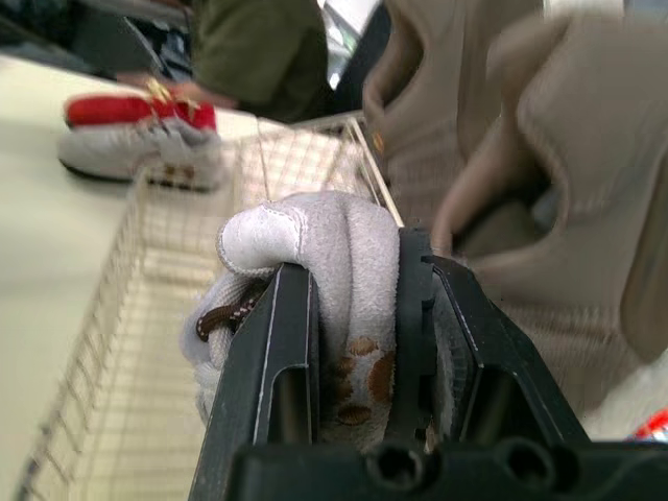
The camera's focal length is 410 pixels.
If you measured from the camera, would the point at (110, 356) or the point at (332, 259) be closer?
the point at (332, 259)
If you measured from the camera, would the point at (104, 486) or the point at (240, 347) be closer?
the point at (240, 347)
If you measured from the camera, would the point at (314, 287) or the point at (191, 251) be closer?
the point at (314, 287)
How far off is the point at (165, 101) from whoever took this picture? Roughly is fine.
18 in
